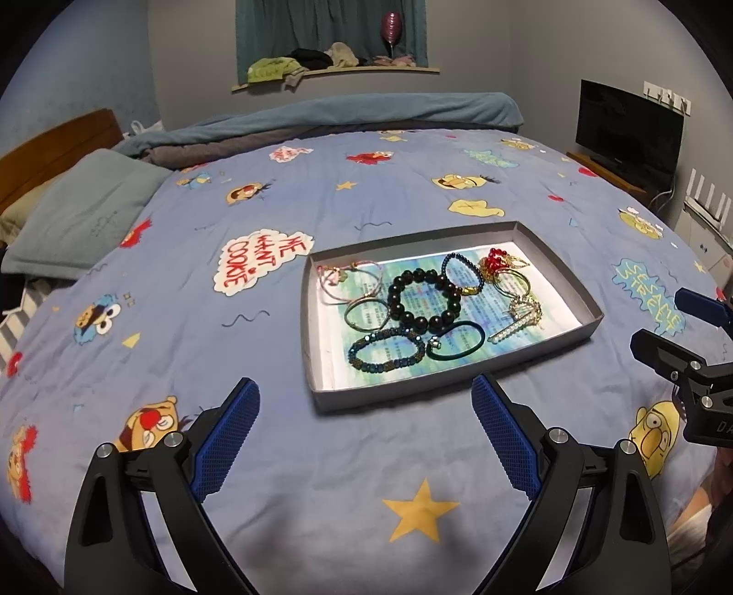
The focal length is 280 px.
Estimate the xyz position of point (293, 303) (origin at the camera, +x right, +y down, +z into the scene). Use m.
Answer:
(-0.084, 0.001, 0.318)

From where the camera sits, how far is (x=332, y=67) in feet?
5.255

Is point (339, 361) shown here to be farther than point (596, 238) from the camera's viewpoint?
No

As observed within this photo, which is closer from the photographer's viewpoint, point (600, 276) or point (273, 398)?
point (273, 398)

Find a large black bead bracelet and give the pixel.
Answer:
(423, 297)

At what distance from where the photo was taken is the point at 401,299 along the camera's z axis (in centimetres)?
30.8

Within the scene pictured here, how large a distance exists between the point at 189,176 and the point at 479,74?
92.60 inches

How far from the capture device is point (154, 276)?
1.225 feet

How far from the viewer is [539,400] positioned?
0.200 meters

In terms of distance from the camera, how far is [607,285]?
28.3cm

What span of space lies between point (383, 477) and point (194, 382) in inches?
8.14

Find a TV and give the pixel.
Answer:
(627,127)

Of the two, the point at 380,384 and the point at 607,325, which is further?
the point at 607,325

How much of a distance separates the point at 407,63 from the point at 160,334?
2.499 metres

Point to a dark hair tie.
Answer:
[457, 340]

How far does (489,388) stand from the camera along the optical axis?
0.314 ft

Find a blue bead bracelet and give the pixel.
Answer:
[384,350]

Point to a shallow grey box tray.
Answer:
(544, 336)

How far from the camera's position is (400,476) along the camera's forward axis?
0.176 m

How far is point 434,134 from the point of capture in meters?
0.874

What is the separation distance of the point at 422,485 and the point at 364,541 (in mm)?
60

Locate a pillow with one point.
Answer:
(87, 219)

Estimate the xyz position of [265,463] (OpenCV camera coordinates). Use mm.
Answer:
(-80, 128, 187)
